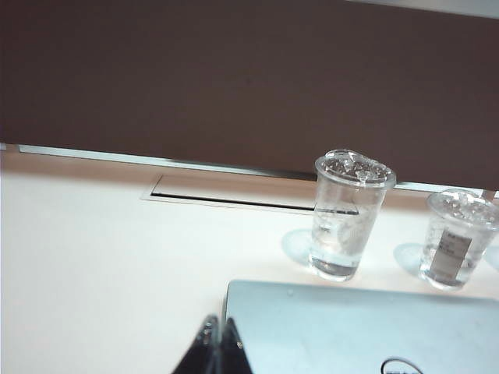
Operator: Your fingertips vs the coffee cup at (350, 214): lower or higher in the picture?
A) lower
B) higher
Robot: A
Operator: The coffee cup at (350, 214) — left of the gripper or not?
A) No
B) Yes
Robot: A
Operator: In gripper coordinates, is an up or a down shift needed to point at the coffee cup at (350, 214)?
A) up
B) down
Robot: B
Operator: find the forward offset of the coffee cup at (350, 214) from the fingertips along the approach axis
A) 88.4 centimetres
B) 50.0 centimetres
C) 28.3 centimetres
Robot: C
